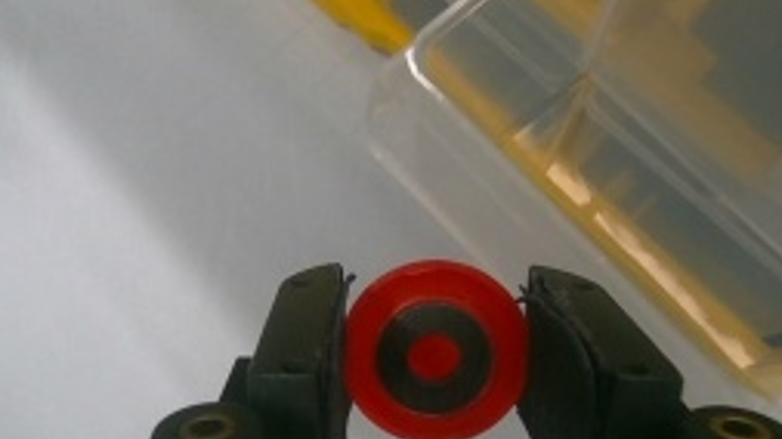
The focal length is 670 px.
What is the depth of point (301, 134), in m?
0.329
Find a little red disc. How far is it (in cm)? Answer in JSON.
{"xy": [434, 319], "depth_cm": 8.9}
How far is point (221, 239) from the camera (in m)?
0.320
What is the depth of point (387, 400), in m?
0.091
